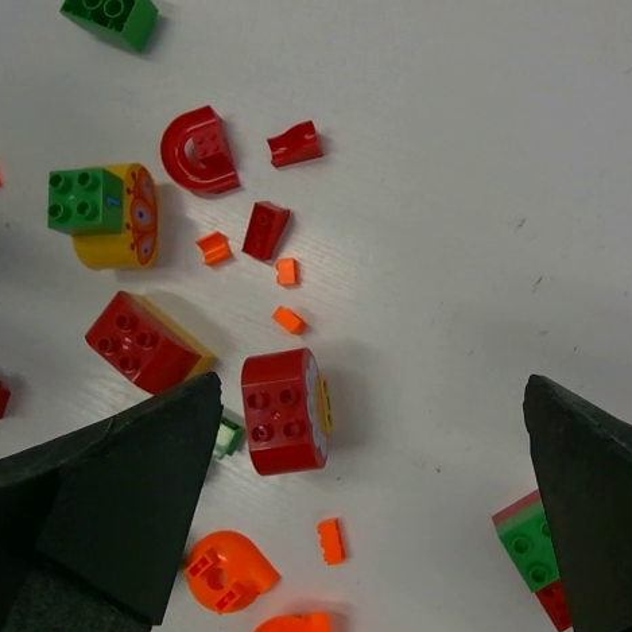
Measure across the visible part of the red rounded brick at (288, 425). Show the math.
Actual span ≈ 6.0 cm
Edge pixels: (279, 352), (294, 471)
Span in pixels = √((294 − 279)² + (471 − 352)²) = 120 px
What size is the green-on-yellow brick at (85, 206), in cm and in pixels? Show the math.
Actual span ≈ 3.5 cm
Edge pixels: (85, 169), (85, 235)
Span in pixels = 235 − 169 = 66 px
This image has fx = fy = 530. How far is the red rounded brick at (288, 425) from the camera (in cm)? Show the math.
Distance = focal length × actual span ÷ span in pixels = 530 × 6.0 ÷ 120 = 26.5 cm
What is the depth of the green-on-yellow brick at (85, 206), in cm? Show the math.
Distance = focal length × actual span ÷ span in pixels = 530 × 3.5 ÷ 66 = 28.1 cm
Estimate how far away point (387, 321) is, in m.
0.315
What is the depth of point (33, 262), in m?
0.342
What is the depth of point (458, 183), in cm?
31.9
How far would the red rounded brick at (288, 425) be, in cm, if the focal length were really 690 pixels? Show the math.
Distance = focal length × actual span ÷ span in pixels = 690 × 6.0 ÷ 120 = 34.5 cm
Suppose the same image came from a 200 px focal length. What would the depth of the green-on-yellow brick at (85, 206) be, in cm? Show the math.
Distance = focal length × actual span ÷ span in pixels = 200 × 3.5 ÷ 66 = 10.6 cm
